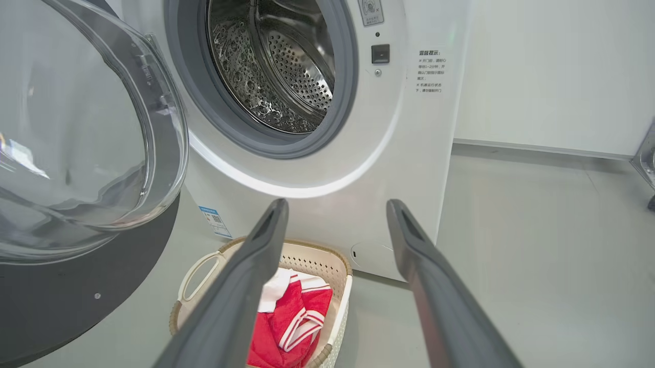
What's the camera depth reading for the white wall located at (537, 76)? Its depth is about 64.4cm.
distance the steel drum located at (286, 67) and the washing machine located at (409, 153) About 53.5cm, straight-line.
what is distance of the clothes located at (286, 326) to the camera The clothes located at (286, 326) sits about 40.1cm away.
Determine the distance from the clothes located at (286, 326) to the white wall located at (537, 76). Just about 84.6cm.
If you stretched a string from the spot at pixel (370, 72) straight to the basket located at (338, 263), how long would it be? Estimated: 31.9cm.
